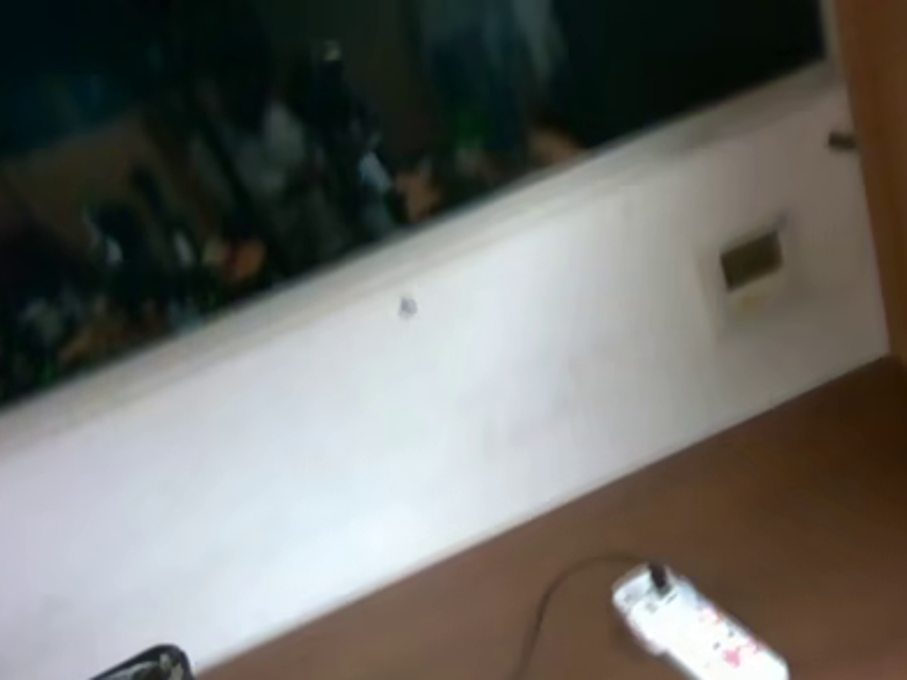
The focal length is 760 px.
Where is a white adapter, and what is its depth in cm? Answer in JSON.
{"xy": [678, 625], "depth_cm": 71.7}
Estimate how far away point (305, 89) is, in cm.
79.5
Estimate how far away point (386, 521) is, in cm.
95.0
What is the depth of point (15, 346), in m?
0.816
